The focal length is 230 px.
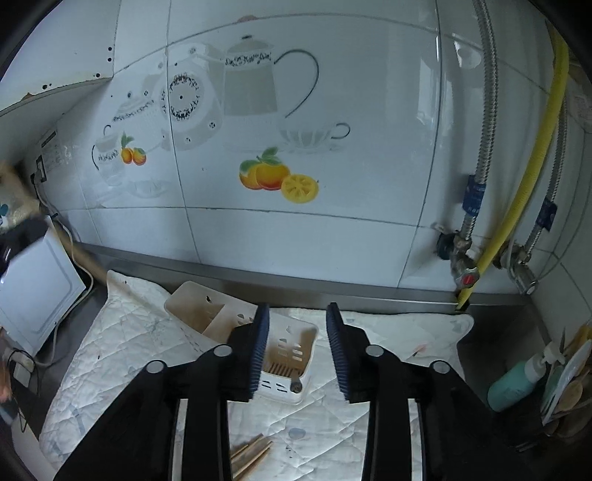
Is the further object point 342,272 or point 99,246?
point 99,246

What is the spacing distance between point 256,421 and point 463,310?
0.366 metres

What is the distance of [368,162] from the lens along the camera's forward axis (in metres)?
0.231

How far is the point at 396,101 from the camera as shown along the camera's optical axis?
18.4cm

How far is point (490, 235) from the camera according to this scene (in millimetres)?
236

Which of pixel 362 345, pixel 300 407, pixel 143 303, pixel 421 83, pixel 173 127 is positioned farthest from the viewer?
pixel 143 303

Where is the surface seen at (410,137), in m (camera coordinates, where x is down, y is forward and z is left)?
(-0.125, 0.203, -0.126)

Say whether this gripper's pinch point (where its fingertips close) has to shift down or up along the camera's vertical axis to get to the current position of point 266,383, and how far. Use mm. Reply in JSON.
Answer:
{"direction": "down", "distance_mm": 131}

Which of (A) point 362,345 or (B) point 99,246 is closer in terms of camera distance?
(A) point 362,345

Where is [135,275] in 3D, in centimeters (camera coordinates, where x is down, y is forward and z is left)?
(5.2, 40.7, 35.0)

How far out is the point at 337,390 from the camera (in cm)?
29.9

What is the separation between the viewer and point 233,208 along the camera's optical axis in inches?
11.83

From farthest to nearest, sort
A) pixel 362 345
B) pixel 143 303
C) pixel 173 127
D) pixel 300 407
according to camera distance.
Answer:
pixel 143 303 > pixel 300 407 > pixel 173 127 > pixel 362 345

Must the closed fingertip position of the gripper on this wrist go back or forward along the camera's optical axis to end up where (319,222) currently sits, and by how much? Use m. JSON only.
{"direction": "forward", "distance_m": 0.159}

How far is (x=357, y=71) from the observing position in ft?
0.570

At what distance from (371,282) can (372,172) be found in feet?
0.548

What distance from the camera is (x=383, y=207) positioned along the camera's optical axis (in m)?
0.259

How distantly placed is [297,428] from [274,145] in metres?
0.370

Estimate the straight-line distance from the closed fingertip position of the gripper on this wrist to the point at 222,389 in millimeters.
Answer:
71

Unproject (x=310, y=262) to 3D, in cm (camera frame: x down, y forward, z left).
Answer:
(1.6, 32.9, -2.1)

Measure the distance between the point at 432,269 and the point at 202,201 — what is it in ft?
1.144

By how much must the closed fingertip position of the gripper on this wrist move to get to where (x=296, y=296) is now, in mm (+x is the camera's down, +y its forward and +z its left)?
(31, 210, -1)

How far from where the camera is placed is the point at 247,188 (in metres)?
0.278

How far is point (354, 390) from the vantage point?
6.6cm

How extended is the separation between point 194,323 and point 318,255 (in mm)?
199

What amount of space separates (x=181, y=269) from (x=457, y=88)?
1.593 ft

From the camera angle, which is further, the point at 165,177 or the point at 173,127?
the point at 165,177
